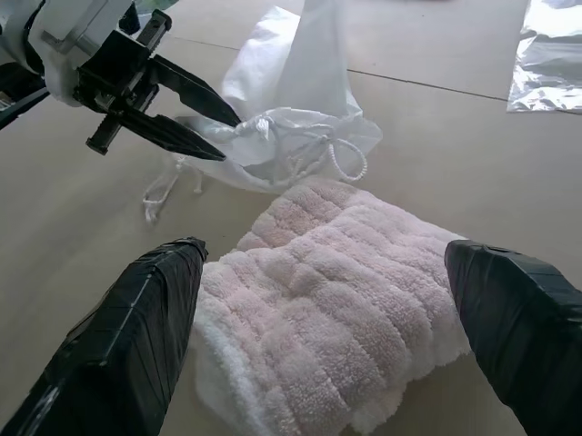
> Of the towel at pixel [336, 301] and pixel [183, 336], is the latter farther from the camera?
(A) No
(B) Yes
(A)
